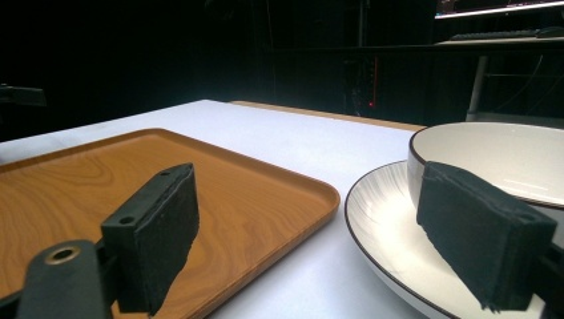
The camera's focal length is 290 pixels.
Question: Compute the depth of pixel x=542, y=238 in camera coordinates. Give it in meters. Roughly is fine.
Answer: Pixel x=542, y=238 sits 0.06 m from the camera.

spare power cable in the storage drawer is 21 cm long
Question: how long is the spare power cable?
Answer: The spare power cable is 21 cm long.

Question: Which one is more distant from the lens: the bowl @ x=506, y=156 or pixel x=534, y=28?
Answer: Ranking the bowl @ x=506, y=156 and pixel x=534, y=28 by depth, the farther comes out as pixel x=534, y=28.

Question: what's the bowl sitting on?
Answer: The bowl is sitting on a plate-like dish with a dark rim.

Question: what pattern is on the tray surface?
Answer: wood grain

Question: Which of pixel x=146, y=45 or pixel x=92, y=130 is the shorter distance from the camera?
Answer: In the comparison between pixel x=146, y=45 and pixel x=92, y=130, the closer to the camera is pixel x=92, y=130.

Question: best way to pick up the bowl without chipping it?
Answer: grip the rim gently, lift straight up

